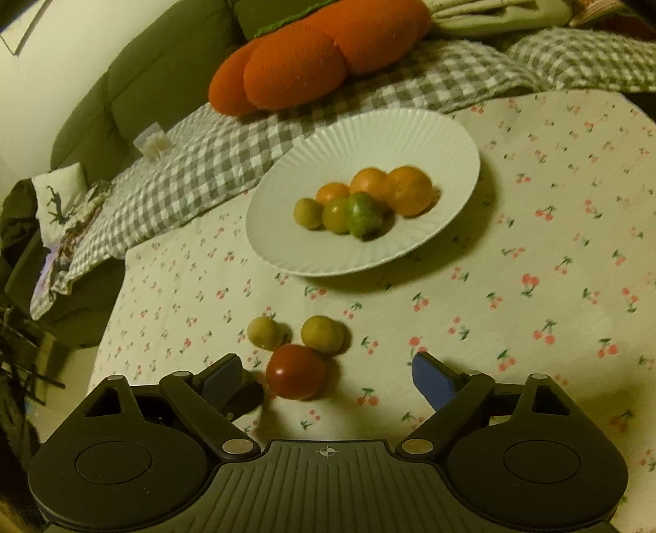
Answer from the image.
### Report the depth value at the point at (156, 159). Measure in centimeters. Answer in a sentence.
In this image, the depth of the point at (156, 159) is roughly 55.5 cm.

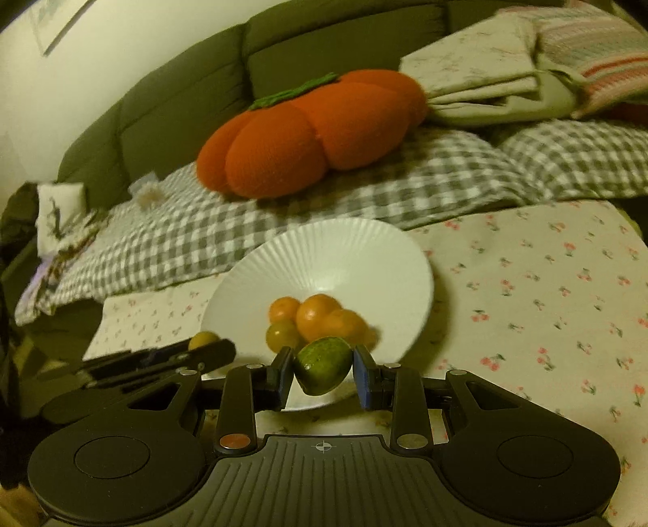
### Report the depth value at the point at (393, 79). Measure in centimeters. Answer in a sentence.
In this image, the depth of the point at (393, 79) is roughly 34.5 cm.

